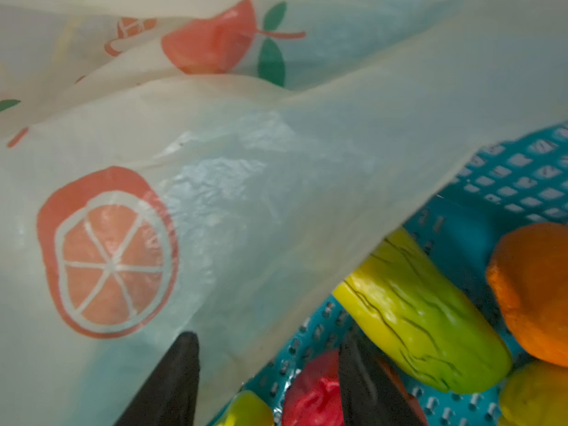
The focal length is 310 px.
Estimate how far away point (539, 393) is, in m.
0.14
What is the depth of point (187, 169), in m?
0.10
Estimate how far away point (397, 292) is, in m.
0.14
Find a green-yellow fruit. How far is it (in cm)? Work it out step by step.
Location: (422, 321)
Edges: (391, 358), (462, 292)
Apparent size = sqrt((462 - 391)^2 + (358 - 292)^2) = 97 px
Physical size ≈ 4.5 cm
Depth = focal length * physical size / apparent size = 310 * 4.5 / 97 = 14.4 cm
